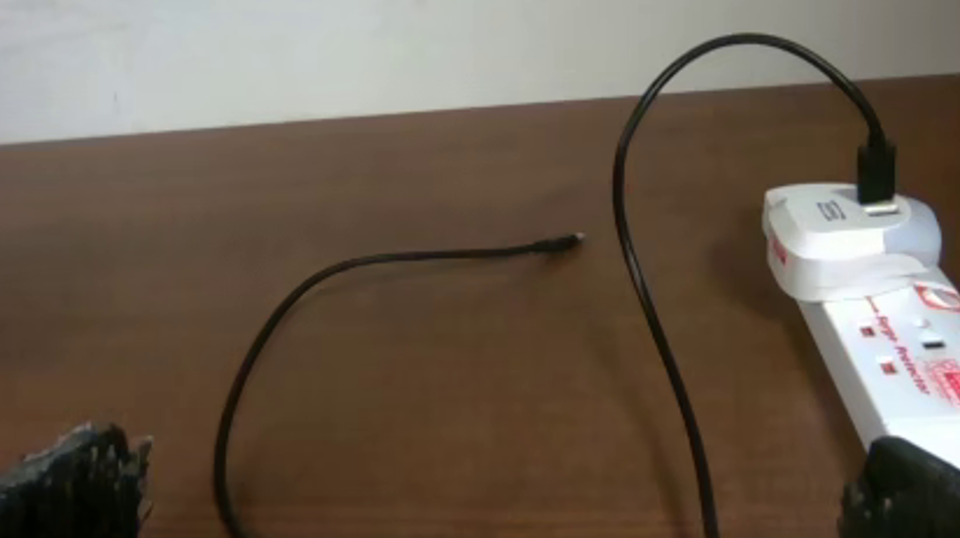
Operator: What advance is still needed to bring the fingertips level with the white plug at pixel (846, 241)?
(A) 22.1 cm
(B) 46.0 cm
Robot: A
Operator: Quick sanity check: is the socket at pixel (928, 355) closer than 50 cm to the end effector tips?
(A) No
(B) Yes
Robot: B
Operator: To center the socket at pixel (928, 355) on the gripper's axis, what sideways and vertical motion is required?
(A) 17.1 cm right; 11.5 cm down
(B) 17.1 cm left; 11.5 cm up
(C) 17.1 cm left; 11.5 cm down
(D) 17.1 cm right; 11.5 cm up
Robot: A
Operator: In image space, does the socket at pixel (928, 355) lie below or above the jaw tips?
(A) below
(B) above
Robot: B
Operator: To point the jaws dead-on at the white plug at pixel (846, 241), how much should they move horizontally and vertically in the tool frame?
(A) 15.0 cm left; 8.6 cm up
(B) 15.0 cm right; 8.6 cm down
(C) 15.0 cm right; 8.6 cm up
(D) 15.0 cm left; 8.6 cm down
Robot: B
